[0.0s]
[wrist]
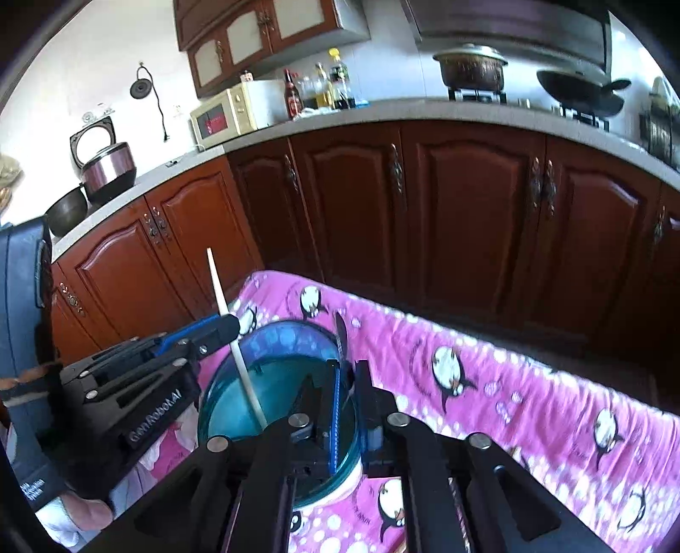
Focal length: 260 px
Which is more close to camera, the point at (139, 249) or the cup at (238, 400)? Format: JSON {"estimate": "cup at (238, 400)"}
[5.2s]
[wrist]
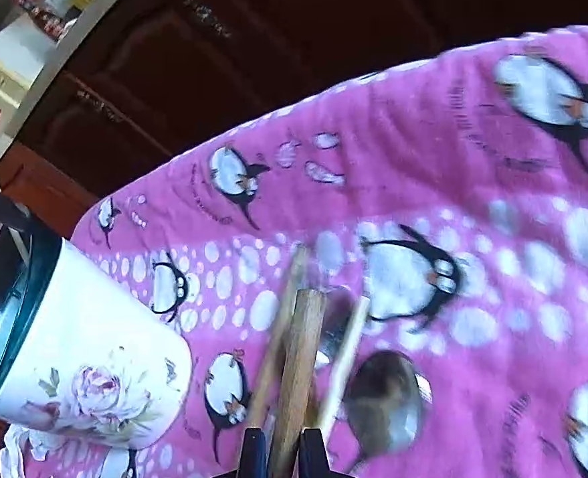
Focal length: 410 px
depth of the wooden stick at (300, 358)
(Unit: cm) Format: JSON {"estimate_cm": 13.0}
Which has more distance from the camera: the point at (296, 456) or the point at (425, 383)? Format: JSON {"estimate": "point at (425, 383)"}
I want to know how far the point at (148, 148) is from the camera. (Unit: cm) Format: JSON {"estimate_cm": 107.8}
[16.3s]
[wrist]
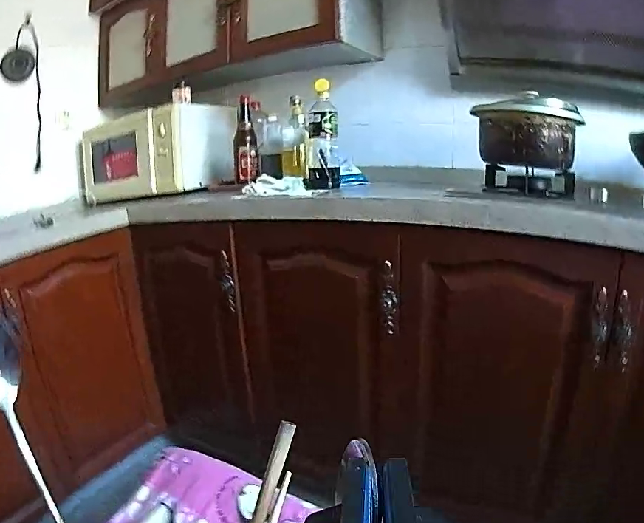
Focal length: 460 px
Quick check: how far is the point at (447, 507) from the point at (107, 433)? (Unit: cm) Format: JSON {"estimate_cm": 97.2}
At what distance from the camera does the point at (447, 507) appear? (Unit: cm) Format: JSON {"estimate_cm": 91.4}
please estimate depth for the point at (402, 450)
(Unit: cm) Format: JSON {"estimate_cm": 94.3}
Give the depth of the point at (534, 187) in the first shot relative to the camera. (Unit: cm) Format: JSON {"estimate_cm": 49.4}
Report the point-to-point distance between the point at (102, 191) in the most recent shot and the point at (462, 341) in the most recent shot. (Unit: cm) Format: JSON {"estimate_cm": 133.3}
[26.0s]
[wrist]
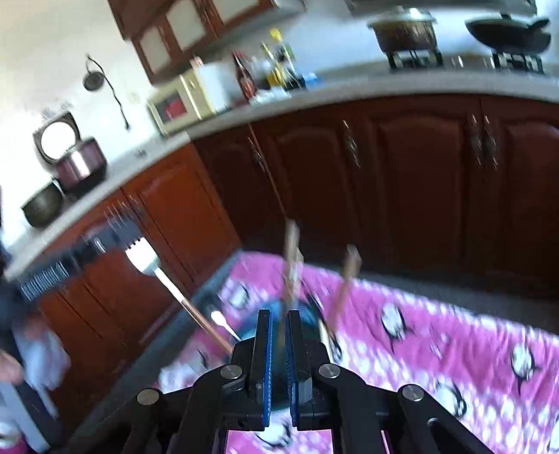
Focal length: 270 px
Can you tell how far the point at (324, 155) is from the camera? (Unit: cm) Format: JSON {"estimate_cm": 90.3}
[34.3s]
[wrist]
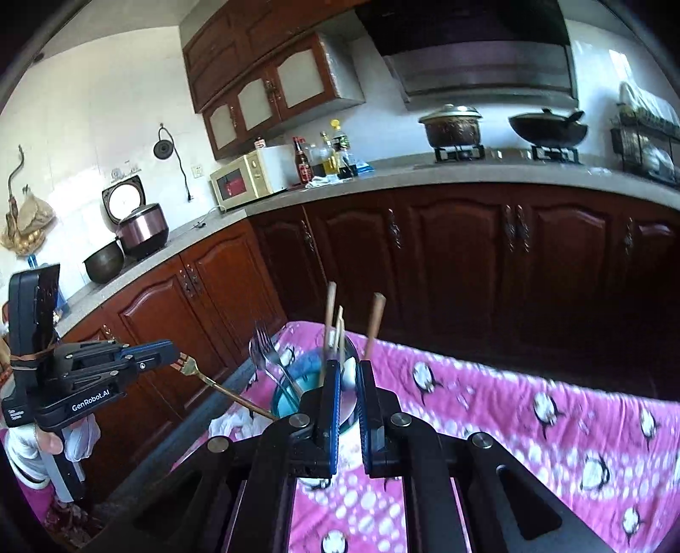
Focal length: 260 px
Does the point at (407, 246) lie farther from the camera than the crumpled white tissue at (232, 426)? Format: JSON {"estimate": true}
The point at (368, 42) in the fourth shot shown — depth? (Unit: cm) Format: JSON {"estimate_cm": 99.5}
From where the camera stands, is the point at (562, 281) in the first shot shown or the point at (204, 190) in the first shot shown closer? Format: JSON {"estimate": "point at (562, 281) in the first shot shown"}
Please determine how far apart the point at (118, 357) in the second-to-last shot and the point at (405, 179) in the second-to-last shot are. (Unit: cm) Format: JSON {"estimate_cm": 138.7}
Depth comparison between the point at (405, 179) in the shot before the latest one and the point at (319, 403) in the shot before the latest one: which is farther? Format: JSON {"estimate": "point at (405, 179) in the shot before the latest one"}
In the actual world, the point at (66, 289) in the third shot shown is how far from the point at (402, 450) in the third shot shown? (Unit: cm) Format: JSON {"estimate_cm": 92.7}
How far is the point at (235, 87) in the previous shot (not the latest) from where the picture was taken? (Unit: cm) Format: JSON {"estimate_cm": 137.7}
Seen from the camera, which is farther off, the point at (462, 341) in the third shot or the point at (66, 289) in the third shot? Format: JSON {"estimate": "point at (66, 289) in the third shot"}
